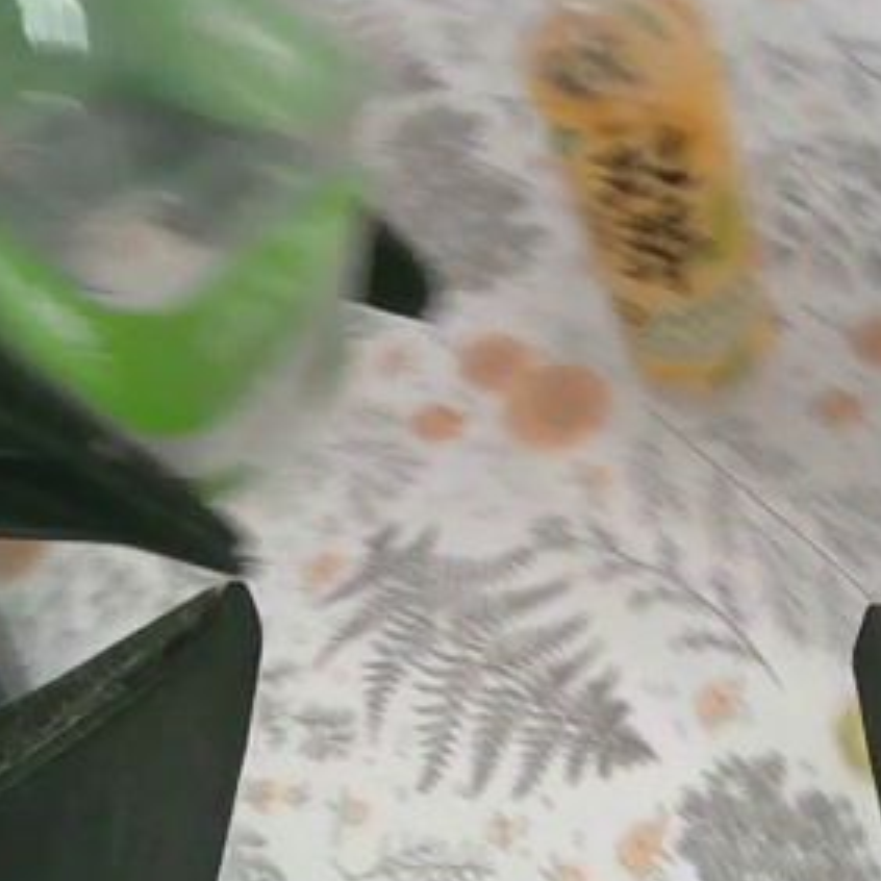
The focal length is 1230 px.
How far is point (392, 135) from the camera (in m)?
0.66
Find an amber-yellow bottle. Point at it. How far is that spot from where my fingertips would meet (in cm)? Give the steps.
Where the fingertips would meet: at (554, 619), depth ≈ 14.9 cm
Amber-yellow bottle: at (642, 185), depth ≈ 40.6 cm
Forward = object depth - fingertip depth = 40.6 - 14.9 = 25.7 cm
Right of the fingertips ≈ 2.6 cm
Down from the fingertips ≈ -11.0 cm
Straight-line distance = sqrt(forward^2 + right^2 + down^2) = sqrt(25.7^2 + 2.6^2 + (-11.0)^2) = 28.1 cm
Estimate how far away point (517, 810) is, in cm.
44.9
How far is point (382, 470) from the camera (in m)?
0.54
